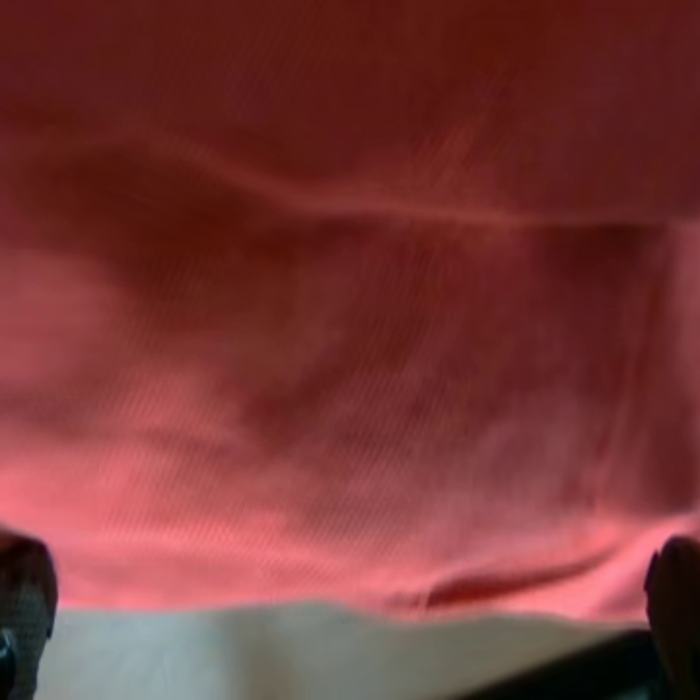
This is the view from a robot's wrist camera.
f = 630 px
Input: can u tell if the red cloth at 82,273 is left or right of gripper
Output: left
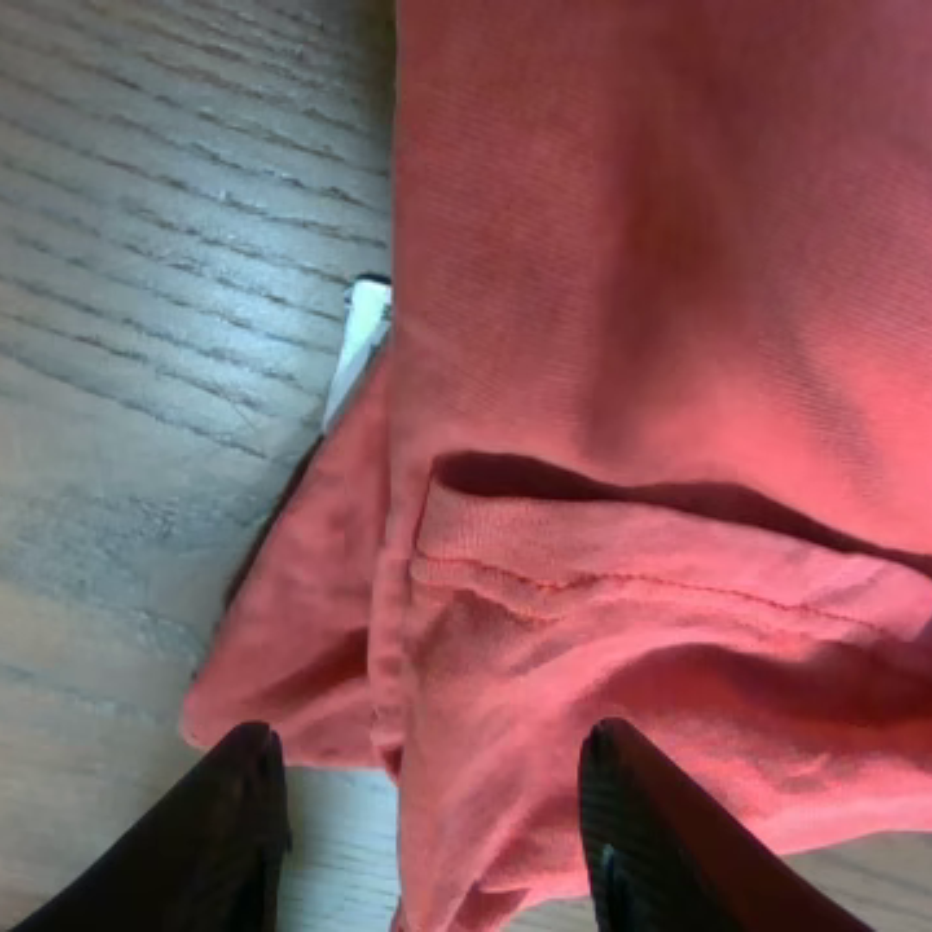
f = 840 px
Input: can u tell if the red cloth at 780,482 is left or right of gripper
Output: right
